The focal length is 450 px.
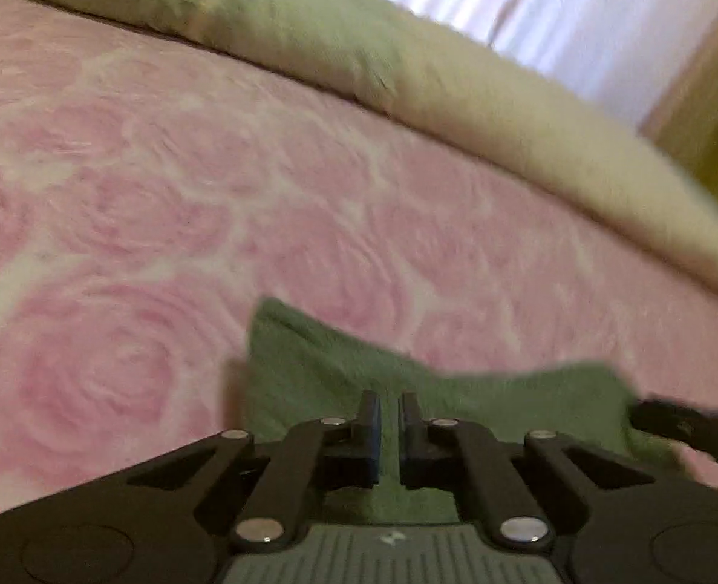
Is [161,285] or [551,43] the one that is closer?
[161,285]

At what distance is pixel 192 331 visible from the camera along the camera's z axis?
0.690ft

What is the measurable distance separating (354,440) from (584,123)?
0.805m

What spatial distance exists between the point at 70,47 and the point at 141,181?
0.956 feet

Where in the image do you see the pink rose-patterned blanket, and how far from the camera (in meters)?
(159,178), 0.285 meters

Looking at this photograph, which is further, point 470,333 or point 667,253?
point 667,253

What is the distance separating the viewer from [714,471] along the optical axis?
1.005ft

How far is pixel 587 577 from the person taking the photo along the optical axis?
46mm

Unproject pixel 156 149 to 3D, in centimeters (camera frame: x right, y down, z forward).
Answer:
(-15.4, -10.8, 30.8)

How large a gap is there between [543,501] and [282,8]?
0.582 meters

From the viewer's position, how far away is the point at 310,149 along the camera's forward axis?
405 mm

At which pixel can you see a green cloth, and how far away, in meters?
(329, 365), 0.203 meters

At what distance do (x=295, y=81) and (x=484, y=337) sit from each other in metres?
0.402

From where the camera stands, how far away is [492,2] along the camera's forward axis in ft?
4.390

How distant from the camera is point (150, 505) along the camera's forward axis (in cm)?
6.4

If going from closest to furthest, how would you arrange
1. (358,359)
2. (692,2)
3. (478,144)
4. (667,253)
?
(358,359), (478,144), (667,253), (692,2)

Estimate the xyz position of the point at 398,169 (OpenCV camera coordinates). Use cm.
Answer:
(4.0, -12.7, 45.6)

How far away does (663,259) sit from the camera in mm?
678

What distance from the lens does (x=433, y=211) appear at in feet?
1.373
